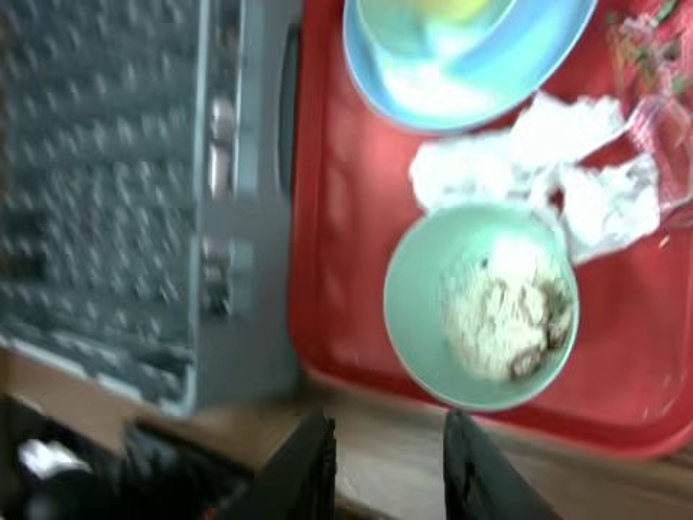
(1) the depth at the crumpled napkins at column 537, row 152 in cm? No need to be exact.
Solution: 27 centimetres.
(2) How far away does point column 578, row 480 sit from the point where this was shot in cm? No need to be exact.
Solution: Close to 27 centimetres.
(3) Please report the distance between the lens and the mint-green bowl at column 480, row 312. [cm] No need to be exact.
Solution: The depth is 30 centimetres.
(4) Could you estimate how far point column 324, row 295 is from the camera in cm? No need to be exact.
Solution: About 39 centimetres.
